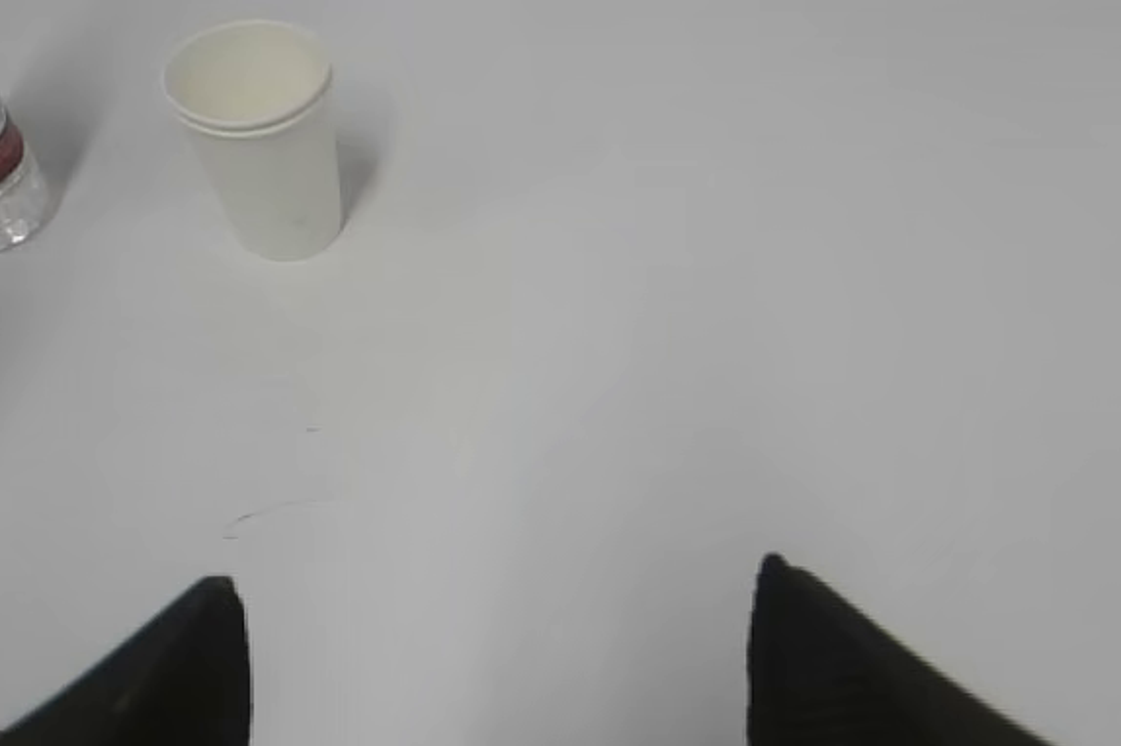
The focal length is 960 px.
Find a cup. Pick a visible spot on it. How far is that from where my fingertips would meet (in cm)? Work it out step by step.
Where the fingertips would meet: at (499, 634), depth ≈ 12.1 cm
Cup: at (245, 82), depth ≈ 44.2 cm
Ahead = object depth - fingertip depth = 44.2 - 12.1 = 32.1 cm
Right of the fingertips ≈ -12.0 cm
Down from the fingertips ≈ -18.6 cm
Straight-line distance = sqrt(ahead^2 + right^2 + down^2) = sqrt(32.1^2 + (-12.0)^2 + (-18.6)^2) = 39.0 cm
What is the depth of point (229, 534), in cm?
38.3
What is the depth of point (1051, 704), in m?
0.338
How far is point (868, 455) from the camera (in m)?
0.396
